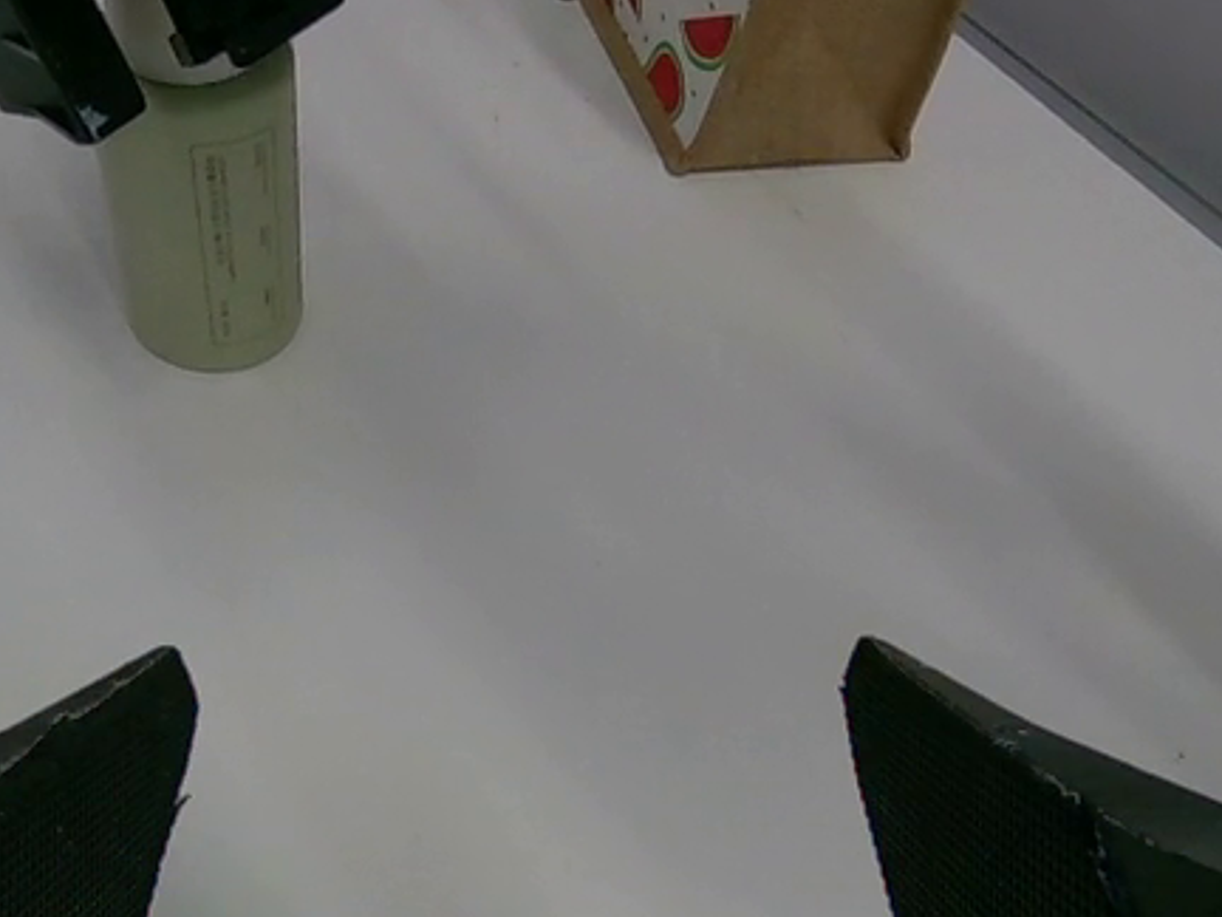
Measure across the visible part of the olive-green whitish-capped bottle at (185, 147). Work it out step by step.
Actual size ≈ 6.1 cm
Edge pixels: (100, 150), (295, 145)
Size in the image = √((295 - 100)² + (150 - 145)²) = 195 px
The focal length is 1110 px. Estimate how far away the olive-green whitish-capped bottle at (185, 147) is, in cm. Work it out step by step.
Distance from the camera = focal length · actual size / size in the image = 1110 · 6.1 / 195 = 34.7 cm
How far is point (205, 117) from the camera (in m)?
0.334
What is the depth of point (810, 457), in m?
0.451
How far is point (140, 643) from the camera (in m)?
0.360
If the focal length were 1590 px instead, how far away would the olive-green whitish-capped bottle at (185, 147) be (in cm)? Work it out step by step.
Distance from the camera = focal length · actual size / size in the image = 1590 · 6.1 / 195 = 49.7 cm
